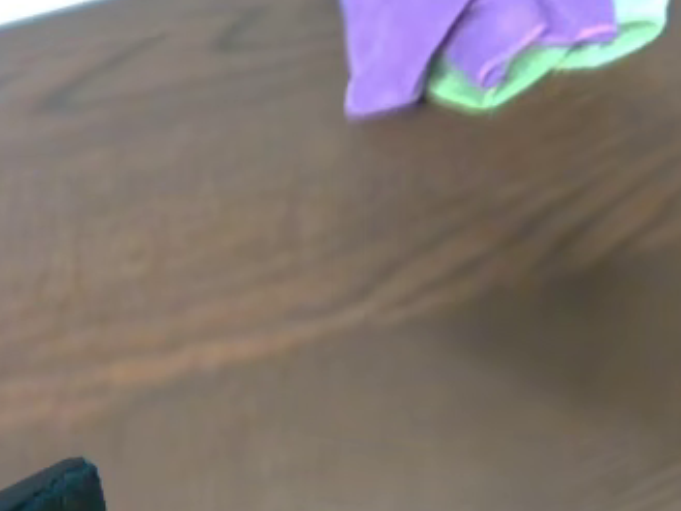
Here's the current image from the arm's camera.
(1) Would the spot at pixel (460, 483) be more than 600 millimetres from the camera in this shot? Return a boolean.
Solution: False
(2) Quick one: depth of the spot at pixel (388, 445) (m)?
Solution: 0.340 metres
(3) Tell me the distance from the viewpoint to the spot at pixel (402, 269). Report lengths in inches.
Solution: 15.3 inches
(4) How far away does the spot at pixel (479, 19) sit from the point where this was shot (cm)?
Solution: 40.9 centimetres
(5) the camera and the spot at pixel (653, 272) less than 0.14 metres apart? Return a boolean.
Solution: False
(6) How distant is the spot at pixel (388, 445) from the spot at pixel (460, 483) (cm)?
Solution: 4.1 centimetres
